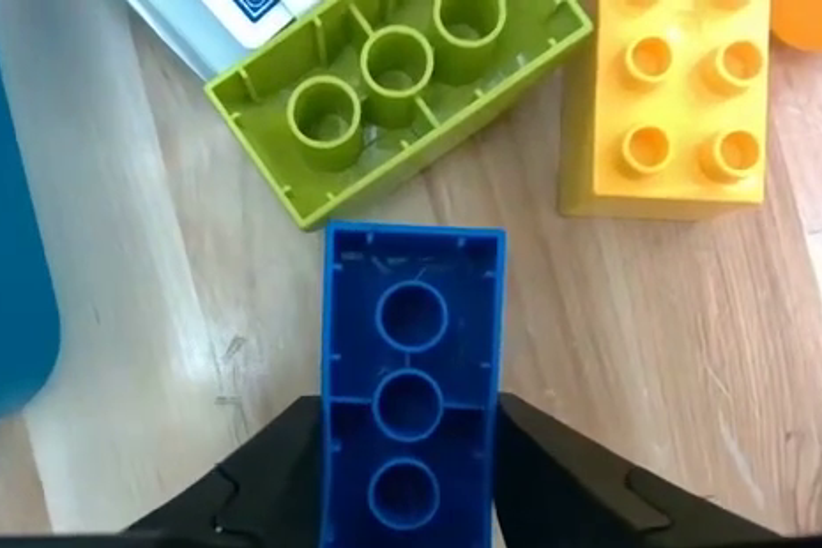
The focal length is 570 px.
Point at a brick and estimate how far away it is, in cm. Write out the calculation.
Position in the image: (407, 425)
Edge pixels: (325, 403), (496, 410)
Span in pixels = sqrt((496 - 325)^2 + (410 - 403)^2) = 171 px
Physical span ≈ 2.9 cm
Depth = focal length * physical span / span in pixels = 570 * 2.9 / 171 = 9.7 cm
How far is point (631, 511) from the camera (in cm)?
6.3
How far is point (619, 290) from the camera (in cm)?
11.6
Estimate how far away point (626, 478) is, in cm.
7.2
